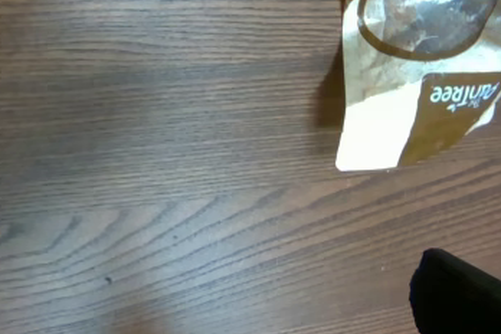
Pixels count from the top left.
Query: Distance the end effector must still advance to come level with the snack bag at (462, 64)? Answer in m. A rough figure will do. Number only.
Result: 0.22
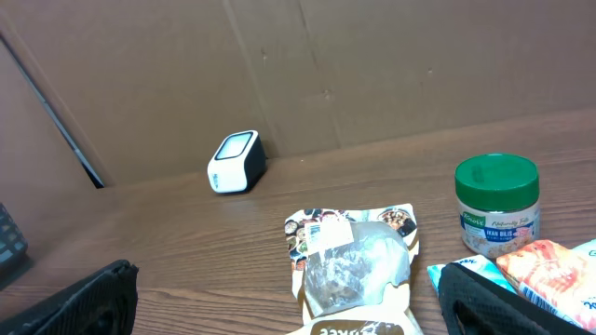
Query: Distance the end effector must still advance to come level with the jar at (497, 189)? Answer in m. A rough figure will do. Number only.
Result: 0.15
